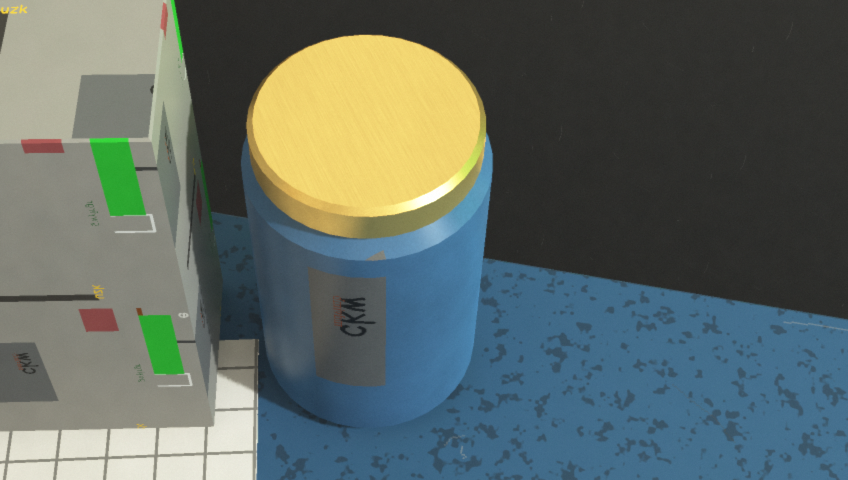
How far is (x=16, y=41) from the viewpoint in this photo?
376mm

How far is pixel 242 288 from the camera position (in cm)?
53.0

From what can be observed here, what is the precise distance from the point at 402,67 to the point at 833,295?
0.589 metres

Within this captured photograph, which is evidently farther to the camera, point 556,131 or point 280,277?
point 556,131

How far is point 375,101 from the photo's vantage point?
16.18 inches

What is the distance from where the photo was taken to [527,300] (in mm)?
530

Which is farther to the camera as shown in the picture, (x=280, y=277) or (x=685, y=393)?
(x=685, y=393)

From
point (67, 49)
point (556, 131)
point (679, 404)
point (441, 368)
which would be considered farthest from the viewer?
point (556, 131)

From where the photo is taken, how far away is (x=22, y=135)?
1.166ft

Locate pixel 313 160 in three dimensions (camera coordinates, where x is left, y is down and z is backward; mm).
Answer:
(33, -24, -396)

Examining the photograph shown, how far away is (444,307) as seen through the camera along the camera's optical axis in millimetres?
439

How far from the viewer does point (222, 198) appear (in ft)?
3.169

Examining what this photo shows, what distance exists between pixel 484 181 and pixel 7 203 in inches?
5.69

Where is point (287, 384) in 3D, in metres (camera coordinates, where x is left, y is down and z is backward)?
(0.051, 0.054, -0.488)

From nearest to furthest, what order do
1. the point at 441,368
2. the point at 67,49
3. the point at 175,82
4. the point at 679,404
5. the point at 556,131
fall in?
the point at 67,49 < the point at 175,82 < the point at 441,368 < the point at 679,404 < the point at 556,131

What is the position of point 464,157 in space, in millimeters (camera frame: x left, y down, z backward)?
(-12, -25, -399)

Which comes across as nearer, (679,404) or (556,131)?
(679,404)

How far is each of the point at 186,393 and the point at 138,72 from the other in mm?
142

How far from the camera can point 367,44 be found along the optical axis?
42.5 centimetres

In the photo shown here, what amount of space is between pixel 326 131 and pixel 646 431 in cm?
18.1

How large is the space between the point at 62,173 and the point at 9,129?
1.9 cm

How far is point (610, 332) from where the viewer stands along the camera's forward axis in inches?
20.55

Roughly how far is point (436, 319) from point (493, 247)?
1.683 feet
